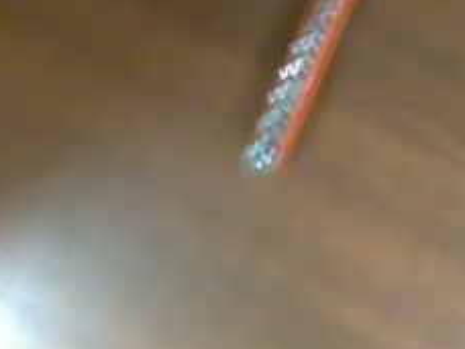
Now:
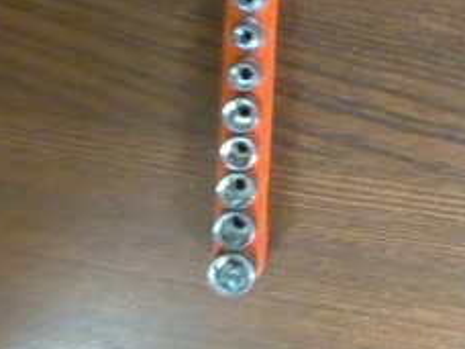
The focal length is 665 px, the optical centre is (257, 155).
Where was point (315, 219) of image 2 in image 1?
[328, 145]
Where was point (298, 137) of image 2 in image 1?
[336, 86]
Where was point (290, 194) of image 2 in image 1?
[317, 123]
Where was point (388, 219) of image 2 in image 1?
[377, 161]
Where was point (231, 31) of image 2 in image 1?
[320, 0]
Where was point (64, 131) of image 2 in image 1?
[180, 32]
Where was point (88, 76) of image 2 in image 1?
[212, 0]
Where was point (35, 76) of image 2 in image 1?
out of view
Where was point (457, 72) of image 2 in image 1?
[454, 77]
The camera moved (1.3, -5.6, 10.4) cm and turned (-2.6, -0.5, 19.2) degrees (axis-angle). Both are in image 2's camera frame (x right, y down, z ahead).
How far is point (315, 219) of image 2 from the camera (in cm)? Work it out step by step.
Same point in image 1: (328, 145)
Lens distortion: small
Without the rotation = (328, 145) rotated by (2.6, 0.5, -19.2) degrees = (322, 91)
Shift in y = 91 - 219 = -128 px
Pixels from centre = 91 - 155 = -64 px
Depth = (focal length * move down - pixels from centre * move ahead) / shift = (665 * (-5.6) - (-64) * 10.4) / (-128) = (-3724 - (-665.6)) / (-128) = -3058.4 / (-128) = 23.9 cm
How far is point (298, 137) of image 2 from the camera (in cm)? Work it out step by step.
Same point in image 1: (336, 86)
Lens distortion: small
Without the rotation = (336, 86) rotated by (2.6, 0.5, -19.2) degrees = (310, 32)
Shift in y = 32 - 137 = -105 px
Pixels from centre = 32 - 155 = -123 px
Depth = (focal length * move down - pixels from centre * move ahead) / shift = (665 * (-5.6) - (-123) * 10.4) / (-105) = (-3724 - (-1279.2)) / (-105) = -2444.8 / (-105) = 23.3 cm
